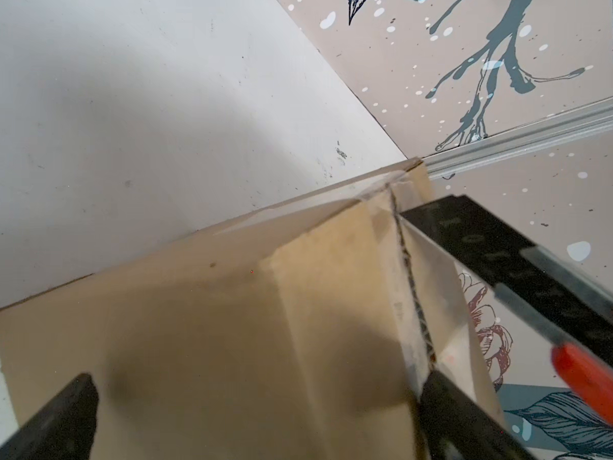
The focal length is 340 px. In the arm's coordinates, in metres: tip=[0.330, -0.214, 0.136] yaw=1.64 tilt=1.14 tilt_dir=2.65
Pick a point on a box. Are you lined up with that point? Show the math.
Box: pixel (245, 341)
Going straight down, the gripper lands at: (252, 389)
Offset right in the image ≈ -0.030 m
Offset up in the image ≈ 0.010 m
Image right, in the arm's axes = (cos(yaw), sin(yaw)) = (cos(1.64), sin(1.64)) = (-0.069, 0.998)
Image up, in the arm's axes = (-sin(yaw), cos(yaw)) = (-0.998, -0.069)
Move = offset right × image right + offset up × image up = -0.030 × (-0.069, 0.998) + 0.010 × (-0.998, -0.069) = (-0.008, -0.031) m
Target = tip + move = (0.330, -0.214) + (-0.008, -0.031) = (0.322, -0.245) m
Distance to move = √((-0.008)² + (-0.031)²) = 0.032 m
Lined up (within 0.02 m)? 0.032 ≥ 0.02, so no
